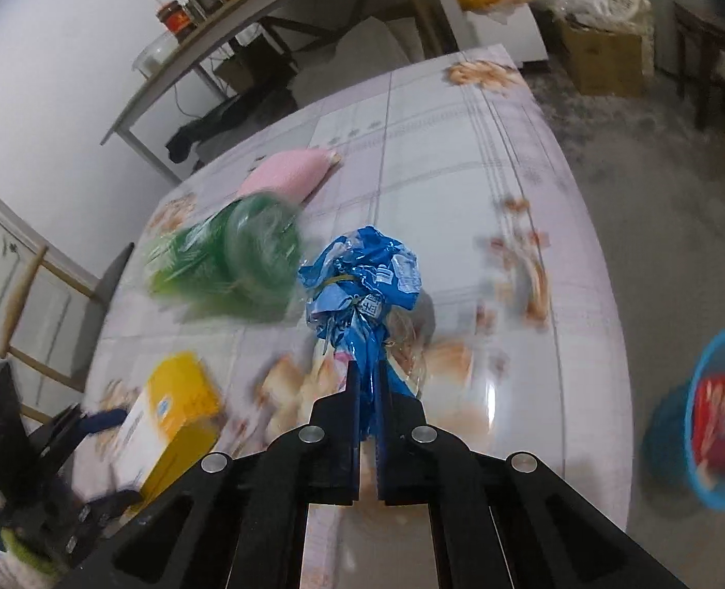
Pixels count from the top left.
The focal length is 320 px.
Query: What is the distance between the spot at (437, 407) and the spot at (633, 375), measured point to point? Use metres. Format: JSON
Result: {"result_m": 0.574}
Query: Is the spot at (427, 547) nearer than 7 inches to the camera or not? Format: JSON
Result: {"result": true}
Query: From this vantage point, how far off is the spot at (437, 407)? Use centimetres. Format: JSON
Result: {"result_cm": 13.4}
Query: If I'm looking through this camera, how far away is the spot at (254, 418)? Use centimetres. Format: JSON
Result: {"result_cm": 18.0}
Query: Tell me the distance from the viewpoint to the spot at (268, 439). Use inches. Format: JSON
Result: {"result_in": 6.6}
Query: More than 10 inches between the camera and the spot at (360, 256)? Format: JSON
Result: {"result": false}
